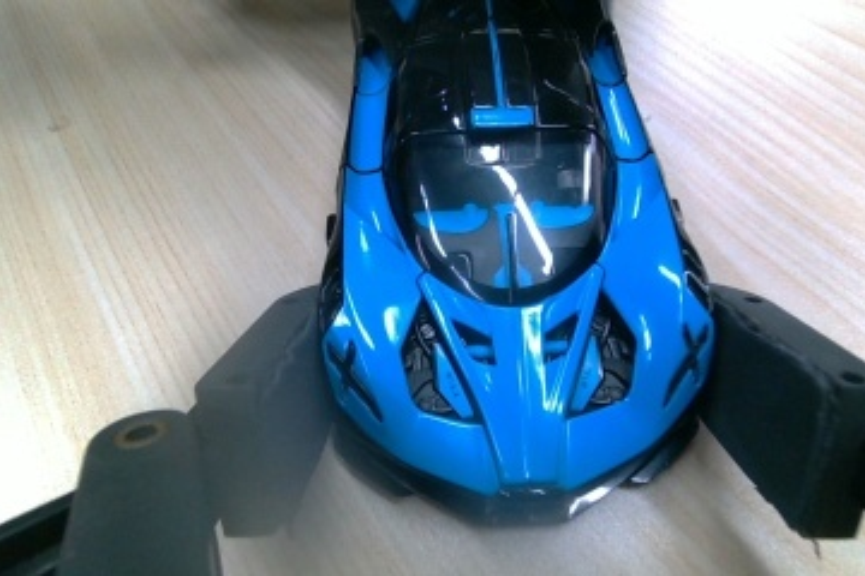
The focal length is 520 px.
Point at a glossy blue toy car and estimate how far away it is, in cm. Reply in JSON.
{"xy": [515, 320], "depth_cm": 7.7}
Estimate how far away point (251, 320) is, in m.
0.114
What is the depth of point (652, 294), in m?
0.079
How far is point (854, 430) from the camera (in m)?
0.061
